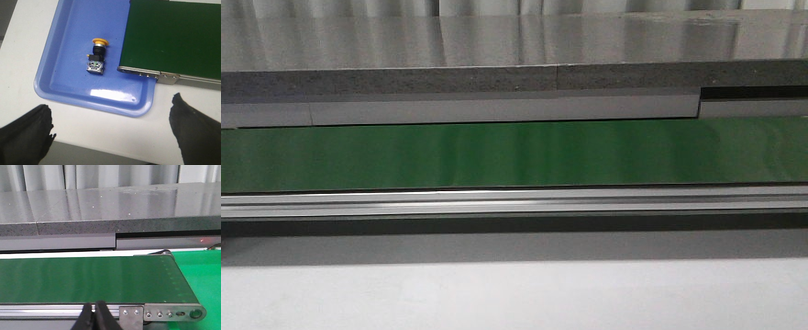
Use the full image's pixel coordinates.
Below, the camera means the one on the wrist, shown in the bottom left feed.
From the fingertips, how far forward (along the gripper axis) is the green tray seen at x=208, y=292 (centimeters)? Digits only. 27
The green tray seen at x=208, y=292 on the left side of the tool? No.
